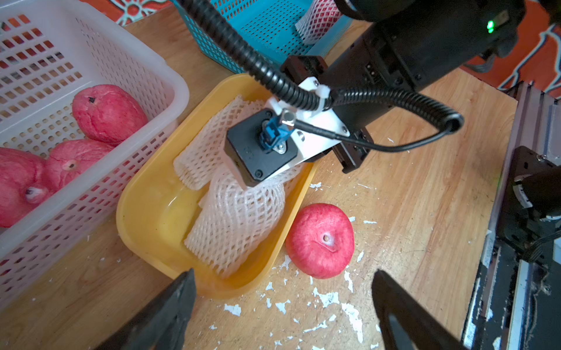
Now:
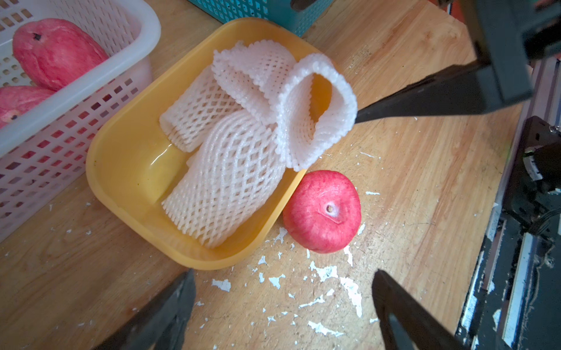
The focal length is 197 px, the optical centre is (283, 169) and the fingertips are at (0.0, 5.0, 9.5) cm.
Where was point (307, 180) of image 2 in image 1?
[307, 212]
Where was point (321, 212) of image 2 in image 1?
[317, 241]
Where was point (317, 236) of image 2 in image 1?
[314, 263]
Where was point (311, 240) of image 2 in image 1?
[308, 266]
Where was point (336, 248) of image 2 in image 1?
[331, 274]
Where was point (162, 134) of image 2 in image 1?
[175, 176]
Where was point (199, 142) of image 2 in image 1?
[207, 180]
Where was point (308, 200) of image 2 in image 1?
[306, 230]
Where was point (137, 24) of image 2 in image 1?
[171, 91]
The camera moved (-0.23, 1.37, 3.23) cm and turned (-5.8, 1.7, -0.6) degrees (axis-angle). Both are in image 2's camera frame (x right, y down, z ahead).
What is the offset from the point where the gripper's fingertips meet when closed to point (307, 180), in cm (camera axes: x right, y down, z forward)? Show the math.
Same point in image 1: (307, 212)
Lens distortion: small, but non-square pixels can throw off triangulation
Estimated depth: about 17.6 cm
Right of the camera = (x - centre x) * depth / focal length = (307 - 283) * 17.6 / 197 = 2.1 cm
Down from the camera = (y - centre y) * depth / focal length = (180 - 169) * 17.6 / 197 = 1.0 cm
From the fingertips = (right, down, depth) - fingertips = (2.1, 1.0, 17.6) - (0.0, 5.0, 9.5) = (2.1, -4.0, 8.1) cm
Is that point where the fingertips would close? no
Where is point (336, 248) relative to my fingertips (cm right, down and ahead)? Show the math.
Same point in image 1: (331, 274)
Lens distortion: small, but non-square pixels can throw off triangulation
Estimated depth: about 16.6 cm
Right of the camera: about 4.5 cm
Down from the camera: about 6.2 cm
From the fingertips = (right, down, depth) - fingertips = (4.5, 6.2, 16.6) - (0.0, 5.0, 9.5) = (4.5, 1.2, 7.1) cm
Is that point where the fingertips would close? no
